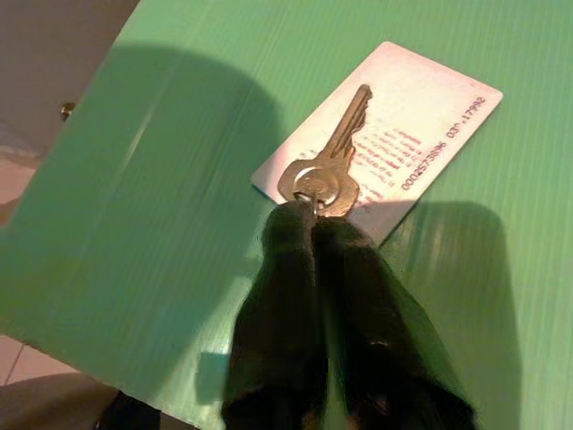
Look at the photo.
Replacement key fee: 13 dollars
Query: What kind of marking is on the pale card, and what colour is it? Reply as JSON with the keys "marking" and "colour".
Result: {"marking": "printed text and numbers", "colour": "reddish"}
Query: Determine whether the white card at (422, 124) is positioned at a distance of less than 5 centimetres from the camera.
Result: no
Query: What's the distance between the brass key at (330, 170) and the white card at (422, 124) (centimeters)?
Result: Somewhere around 3.4 centimetres.
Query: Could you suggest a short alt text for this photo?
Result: Gripper holding a key over a white card
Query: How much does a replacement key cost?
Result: 13 dollars
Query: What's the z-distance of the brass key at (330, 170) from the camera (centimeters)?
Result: About 11.9 centimetres.
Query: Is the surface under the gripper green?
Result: Yes, the surface is green.
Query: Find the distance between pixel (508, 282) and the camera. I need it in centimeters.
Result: Looks like 10.1 centimetres.
